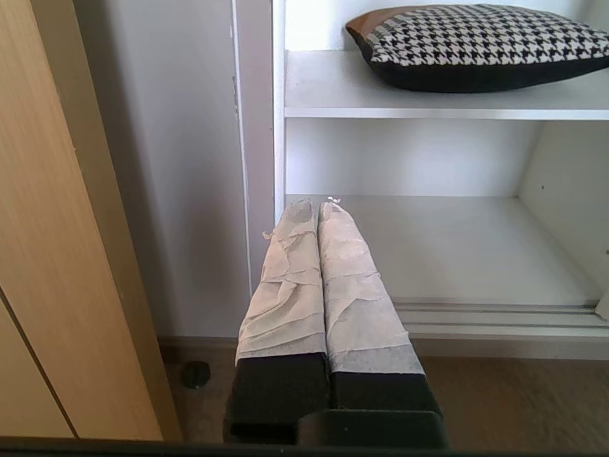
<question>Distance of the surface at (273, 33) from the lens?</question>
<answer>About 50.5 cm from the camera.</answer>
